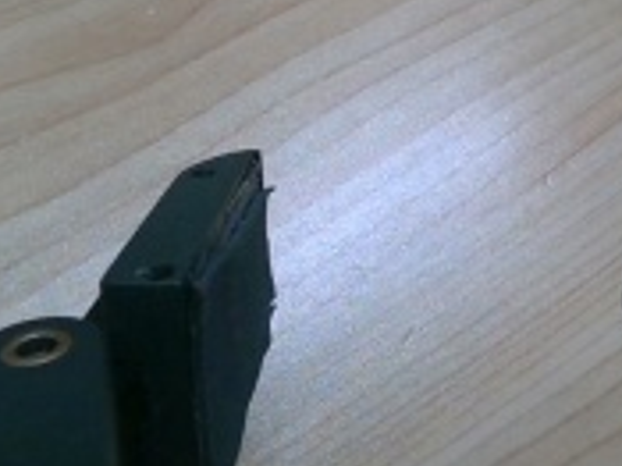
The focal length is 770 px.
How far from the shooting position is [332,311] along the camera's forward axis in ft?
0.478

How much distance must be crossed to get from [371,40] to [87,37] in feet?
0.199

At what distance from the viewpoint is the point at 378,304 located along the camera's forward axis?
147 millimetres

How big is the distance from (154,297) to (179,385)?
10 mm

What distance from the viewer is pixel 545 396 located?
0.473 ft

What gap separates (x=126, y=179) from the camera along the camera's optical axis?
151mm

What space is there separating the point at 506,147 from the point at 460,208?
20 millimetres

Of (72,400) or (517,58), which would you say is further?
(517,58)

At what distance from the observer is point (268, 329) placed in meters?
0.123

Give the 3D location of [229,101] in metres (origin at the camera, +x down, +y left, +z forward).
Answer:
(-0.027, 0.016, 0.162)

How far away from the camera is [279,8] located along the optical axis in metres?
0.175

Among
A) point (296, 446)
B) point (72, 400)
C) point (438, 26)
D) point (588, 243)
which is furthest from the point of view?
point (438, 26)

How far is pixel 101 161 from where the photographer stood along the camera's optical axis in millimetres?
152

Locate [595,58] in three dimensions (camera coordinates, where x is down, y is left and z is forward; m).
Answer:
(-0.043, -0.071, 0.185)

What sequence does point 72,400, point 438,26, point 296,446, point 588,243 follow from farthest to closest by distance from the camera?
point 438,26 > point 588,243 > point 296,446 > point 72,400

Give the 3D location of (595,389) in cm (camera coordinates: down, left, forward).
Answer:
(3.1, -5.6, 14.6)

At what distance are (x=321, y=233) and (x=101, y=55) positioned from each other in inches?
2.29

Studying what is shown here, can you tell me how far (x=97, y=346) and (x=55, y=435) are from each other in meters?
0.013

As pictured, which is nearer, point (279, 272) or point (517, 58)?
point (279, 272)

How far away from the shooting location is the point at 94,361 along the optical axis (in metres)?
0.076

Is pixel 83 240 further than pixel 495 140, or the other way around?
pixel 495 140

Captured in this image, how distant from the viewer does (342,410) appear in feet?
0.452
